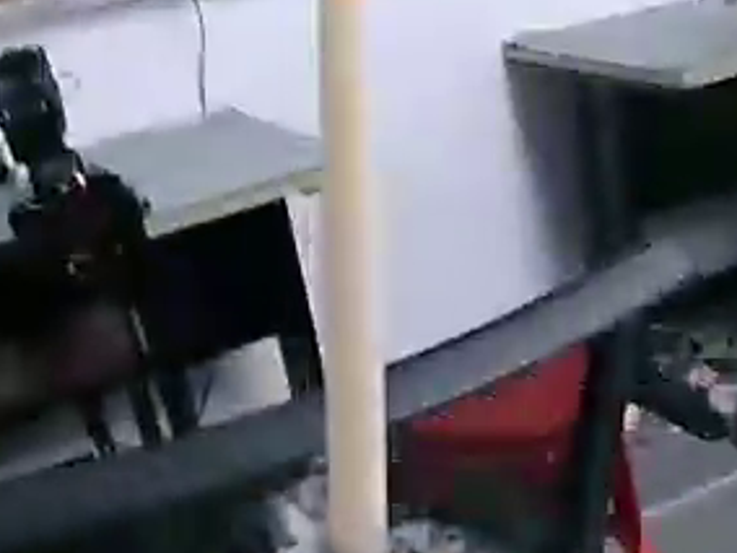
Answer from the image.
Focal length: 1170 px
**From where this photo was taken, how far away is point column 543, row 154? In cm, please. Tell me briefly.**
It's about 239 cm away.

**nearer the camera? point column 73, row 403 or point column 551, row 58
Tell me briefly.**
Going with point column 73, row 403.

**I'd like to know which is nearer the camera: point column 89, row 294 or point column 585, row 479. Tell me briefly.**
point column 585, row 479

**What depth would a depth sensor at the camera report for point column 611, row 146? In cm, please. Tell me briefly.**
229 cm.

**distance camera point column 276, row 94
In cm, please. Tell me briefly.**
It's roughly 213 cm from the lens.

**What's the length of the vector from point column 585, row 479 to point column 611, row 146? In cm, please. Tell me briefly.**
About 175 cm.

